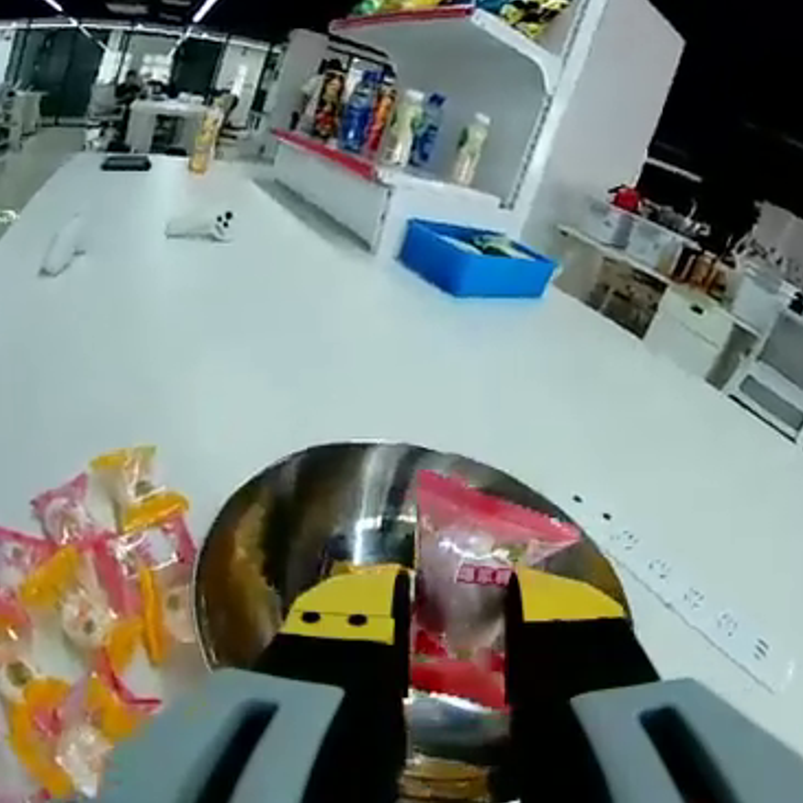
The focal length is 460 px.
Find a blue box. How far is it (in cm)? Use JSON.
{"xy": [459, 270], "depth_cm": 80.5}
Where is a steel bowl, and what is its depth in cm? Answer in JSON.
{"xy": [332, 505], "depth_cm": 23.2}
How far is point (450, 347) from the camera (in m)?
0.623
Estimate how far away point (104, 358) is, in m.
0.343
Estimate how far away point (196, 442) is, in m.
0.313
